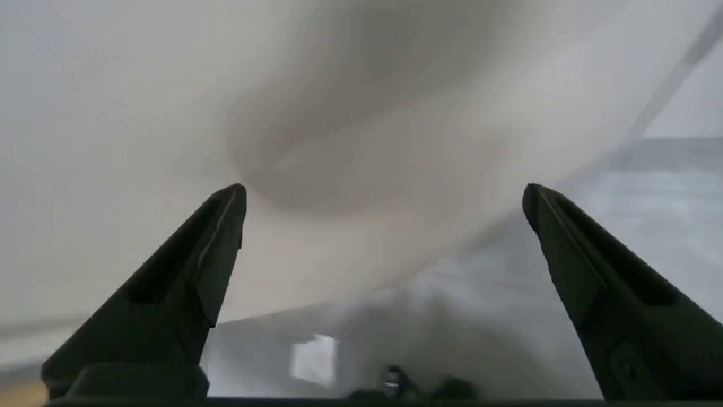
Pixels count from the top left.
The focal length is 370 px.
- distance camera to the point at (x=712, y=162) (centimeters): 53.5
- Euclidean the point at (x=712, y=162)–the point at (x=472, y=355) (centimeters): 47.1
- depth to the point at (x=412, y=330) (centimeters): 71.4
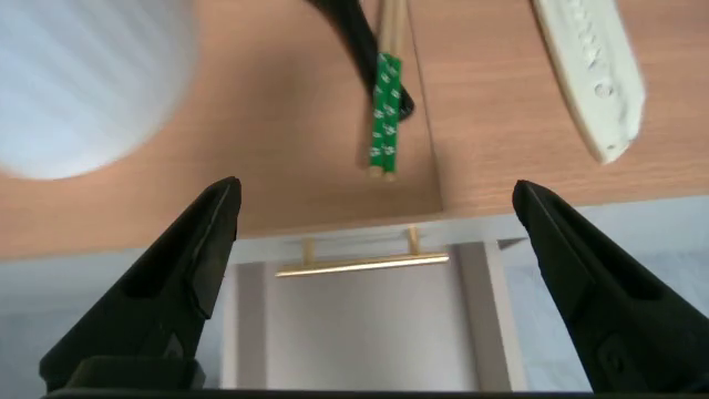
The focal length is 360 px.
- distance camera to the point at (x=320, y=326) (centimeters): 56.6
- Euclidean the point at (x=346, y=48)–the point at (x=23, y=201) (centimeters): 21.2
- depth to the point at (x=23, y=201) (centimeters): 20.9
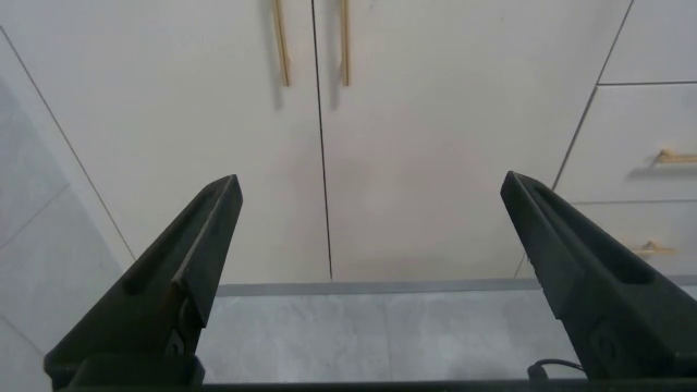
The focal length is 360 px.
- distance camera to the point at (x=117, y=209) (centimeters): 64.1
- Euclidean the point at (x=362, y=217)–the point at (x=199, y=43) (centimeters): 38.4
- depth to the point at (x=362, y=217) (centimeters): 66.7
